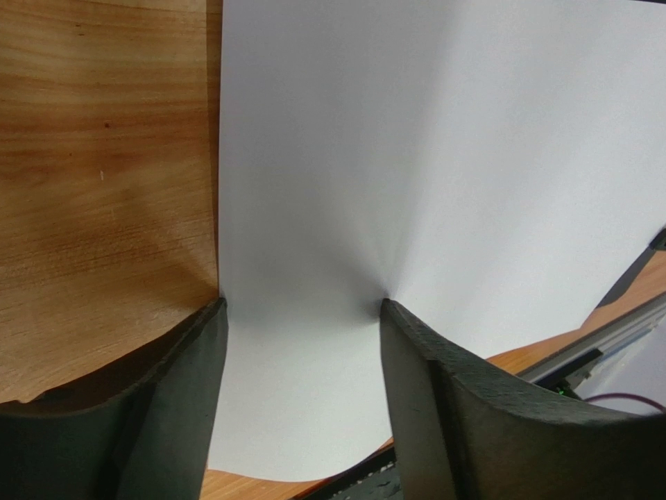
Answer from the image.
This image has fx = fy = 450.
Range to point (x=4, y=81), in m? 0.080 m
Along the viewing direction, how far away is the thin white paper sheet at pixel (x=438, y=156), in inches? 6.1 in
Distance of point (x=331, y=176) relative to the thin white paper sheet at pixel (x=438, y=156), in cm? 4.2 cm
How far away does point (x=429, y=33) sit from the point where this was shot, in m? 0.125 m
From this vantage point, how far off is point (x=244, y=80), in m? 0.107 m
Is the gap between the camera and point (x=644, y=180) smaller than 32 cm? yep
